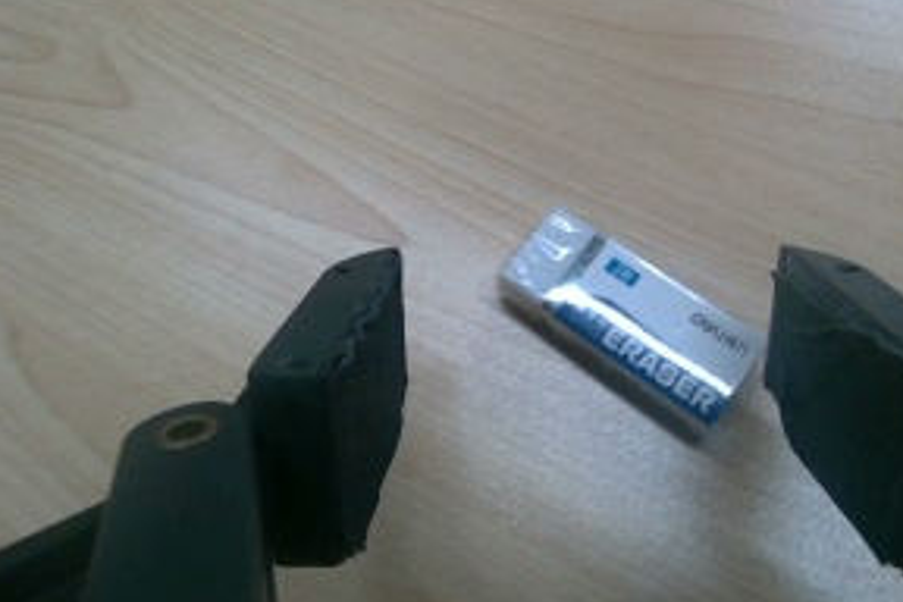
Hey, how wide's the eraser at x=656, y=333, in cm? 1.8 centimeters
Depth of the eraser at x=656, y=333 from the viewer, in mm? 111 millimeters
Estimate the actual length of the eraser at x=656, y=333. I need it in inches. 1.7 inches
